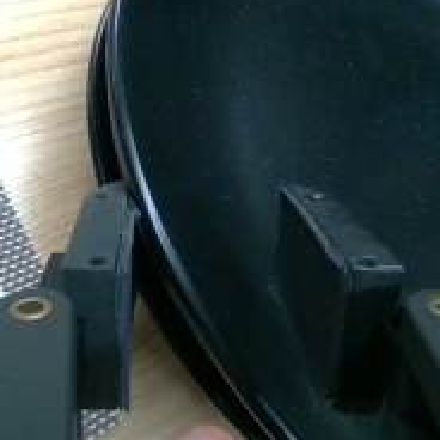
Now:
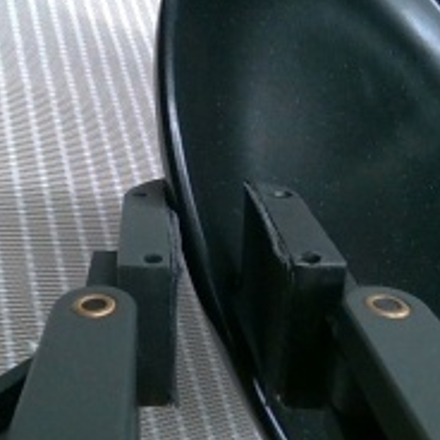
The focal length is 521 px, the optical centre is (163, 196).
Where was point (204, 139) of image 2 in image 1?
moved
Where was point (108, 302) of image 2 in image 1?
on the gripper
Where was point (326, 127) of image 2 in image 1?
moved
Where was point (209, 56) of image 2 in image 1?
moved
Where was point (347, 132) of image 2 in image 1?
moved
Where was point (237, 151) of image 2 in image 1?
moved
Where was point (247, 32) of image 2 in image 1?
moved
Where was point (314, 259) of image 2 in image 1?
on the gripper
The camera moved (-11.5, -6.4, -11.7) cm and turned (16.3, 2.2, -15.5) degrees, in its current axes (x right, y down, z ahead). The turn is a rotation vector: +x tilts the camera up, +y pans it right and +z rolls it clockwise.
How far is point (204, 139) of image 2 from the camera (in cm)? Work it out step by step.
Match in image 1: it moved, so can't triangulate
Depth by eye ≈ 14.1 cm
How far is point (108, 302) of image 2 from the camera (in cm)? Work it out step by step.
Match in image 1: it moves with the camera, so can't triangulate
Depth by eye ≈ 7.2 cm
